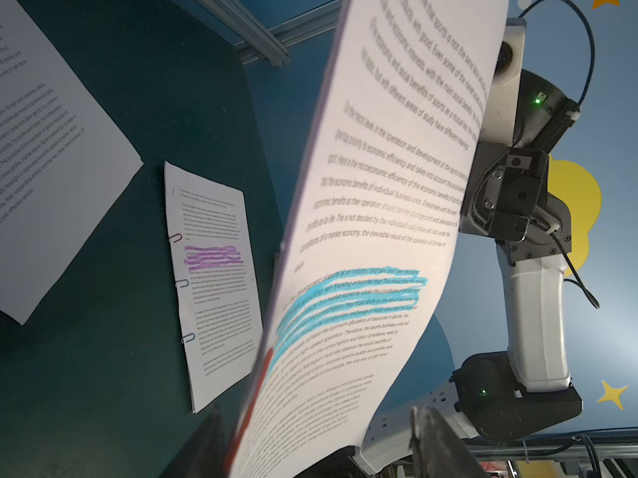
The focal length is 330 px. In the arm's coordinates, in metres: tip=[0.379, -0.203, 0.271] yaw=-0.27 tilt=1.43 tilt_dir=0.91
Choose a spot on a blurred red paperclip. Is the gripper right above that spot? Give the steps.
Blurred red paperclip: pixel (260, 383)
Going straight down, the gripper lands: left of the picture
Error right in the picture ≈ -0.027 m, ignoring height (the point only appears right of the landing spot because of the viewpoint)
Error up in the picture ≈ 0.002 m
Picture right, in the arm's axes = (cos(yaw), sin(yaw)) = (cos(-0.27), sin(-0.27)) = (0.964, -0.267)
Picture up, in the arm's axes = (-sin(yaw), cos(yaw)) = (0.267, 0.964)
Move = error right × picture right + error up × picture up = -0.027 × (0.964, -0.267) + 0.002 × (0.267, 0.964) = (-0.025, 0.009) m
Target = tip + move = (0.379, -0.203) + (-0.025, 0.009) = (0.354, -0.194) m
Distance to move = √((-0.025)² + 0.009²) = 0.027 m
Lined up (within 0.02 m)? 0.027 ≥ 0.02, so no
